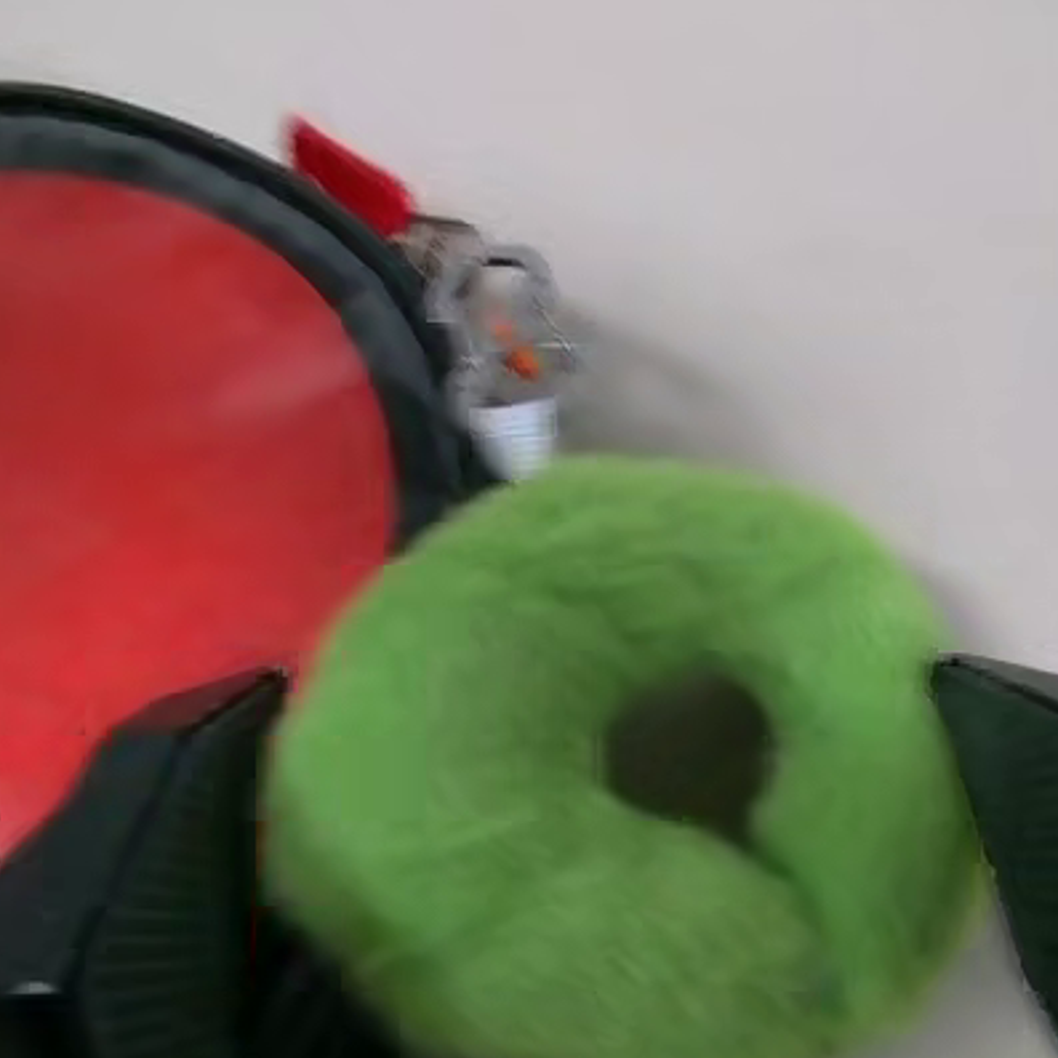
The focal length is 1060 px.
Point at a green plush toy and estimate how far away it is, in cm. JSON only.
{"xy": [539, 928], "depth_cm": 8.0}
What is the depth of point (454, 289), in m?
0.13
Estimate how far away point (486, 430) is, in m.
0.12
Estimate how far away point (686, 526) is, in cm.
9.8
